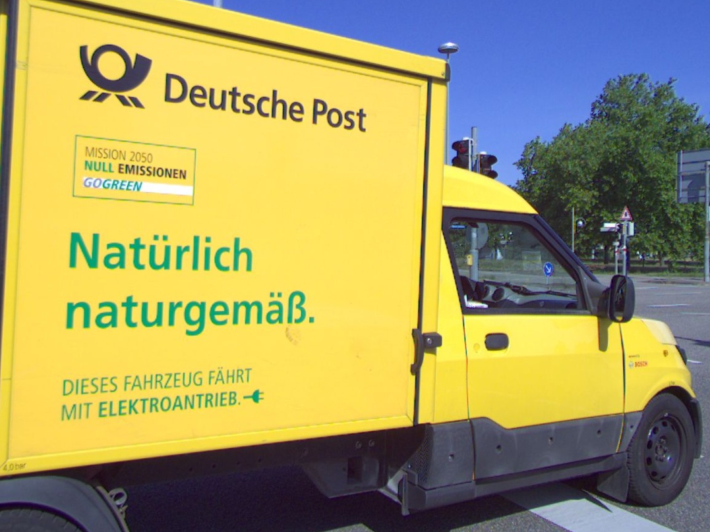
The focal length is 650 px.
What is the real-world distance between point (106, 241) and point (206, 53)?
2.33 ft

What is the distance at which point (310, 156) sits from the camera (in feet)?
8.01

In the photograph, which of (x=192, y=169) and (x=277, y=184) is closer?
(x=192, y=169)

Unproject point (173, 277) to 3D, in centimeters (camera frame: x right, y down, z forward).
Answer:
(-62, 4, 215)

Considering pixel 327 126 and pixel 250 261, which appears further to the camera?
pixel 327 126

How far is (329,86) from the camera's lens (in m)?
2.47

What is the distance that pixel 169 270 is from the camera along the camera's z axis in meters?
2.16

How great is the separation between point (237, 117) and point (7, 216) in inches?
32.6

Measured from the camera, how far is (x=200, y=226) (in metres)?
2.21

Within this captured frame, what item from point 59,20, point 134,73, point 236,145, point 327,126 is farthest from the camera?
point 327,126

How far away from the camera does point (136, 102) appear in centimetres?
206

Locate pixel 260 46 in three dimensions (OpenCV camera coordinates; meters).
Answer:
(-0.34, -0.76, 2.27)

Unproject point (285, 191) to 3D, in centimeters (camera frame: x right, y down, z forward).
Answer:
(-27, -27, 241)

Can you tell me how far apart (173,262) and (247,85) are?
660 millimetres

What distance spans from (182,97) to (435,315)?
1.61 meters

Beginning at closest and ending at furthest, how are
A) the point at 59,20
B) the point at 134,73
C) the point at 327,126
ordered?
the point at 59,20 < the point at 134,73 < the point at 327,126

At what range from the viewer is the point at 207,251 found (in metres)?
2.23

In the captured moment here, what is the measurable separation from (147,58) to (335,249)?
965mm

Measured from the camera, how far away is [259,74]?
229 cm

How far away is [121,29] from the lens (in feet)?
6.55

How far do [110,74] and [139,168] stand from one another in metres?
0.30

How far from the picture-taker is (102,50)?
199 cm

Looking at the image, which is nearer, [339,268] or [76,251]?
[76,251]
